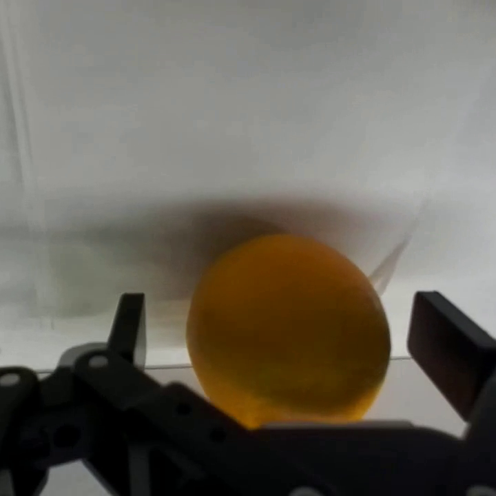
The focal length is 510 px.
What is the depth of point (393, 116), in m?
0.14
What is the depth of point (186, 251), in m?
0.17
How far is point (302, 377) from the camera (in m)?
0.14
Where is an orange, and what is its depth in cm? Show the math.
Position in the image: (287, 321)
Edges: (186, 336), (387, 323)
Size in the image = √((387 − 186)² + (336 − 323)²) = 201 px
Actual size ≈ 6.1 cm
Distance = focal length × actual size / size in the image = 510 × 6.1 / 201 = 15.5 cm
